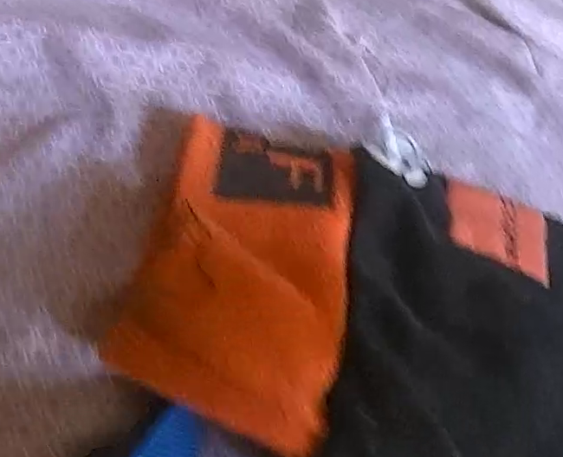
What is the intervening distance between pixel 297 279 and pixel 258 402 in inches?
1.33

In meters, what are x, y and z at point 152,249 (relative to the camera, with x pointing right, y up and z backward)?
(-0.030, -0.005, -0.120)

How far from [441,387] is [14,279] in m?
0.10

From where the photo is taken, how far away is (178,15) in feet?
0.56

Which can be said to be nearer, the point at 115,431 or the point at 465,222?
the point at 115,431

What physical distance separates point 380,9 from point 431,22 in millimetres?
26

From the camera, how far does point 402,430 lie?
113 millimetres

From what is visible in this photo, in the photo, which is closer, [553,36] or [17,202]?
[17,202]

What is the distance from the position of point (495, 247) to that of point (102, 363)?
0.389 feet

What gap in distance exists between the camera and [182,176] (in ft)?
0.43

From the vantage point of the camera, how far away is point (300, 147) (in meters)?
0.15

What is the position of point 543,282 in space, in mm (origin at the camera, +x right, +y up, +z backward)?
(83, -17, -156)

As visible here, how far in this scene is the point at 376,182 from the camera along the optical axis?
5.85 inches

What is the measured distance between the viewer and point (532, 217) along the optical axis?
170 millimetres

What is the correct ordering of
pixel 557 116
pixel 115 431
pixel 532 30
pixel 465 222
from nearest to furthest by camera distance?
1. pixel 115 431
2. pixel 465 222
3. pixel 557 116
4. pixel 532 30

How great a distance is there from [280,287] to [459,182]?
82mm

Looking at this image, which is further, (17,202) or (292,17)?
(292,17)

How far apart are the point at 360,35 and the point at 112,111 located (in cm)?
10.2

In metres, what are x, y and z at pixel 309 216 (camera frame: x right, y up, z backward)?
(0.007, 0.003, -0.136)

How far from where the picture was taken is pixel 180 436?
0.10 metres

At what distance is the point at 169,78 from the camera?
0.15 m

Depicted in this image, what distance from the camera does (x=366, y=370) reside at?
12.0 centimetres

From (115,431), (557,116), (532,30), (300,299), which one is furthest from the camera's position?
(532,30)
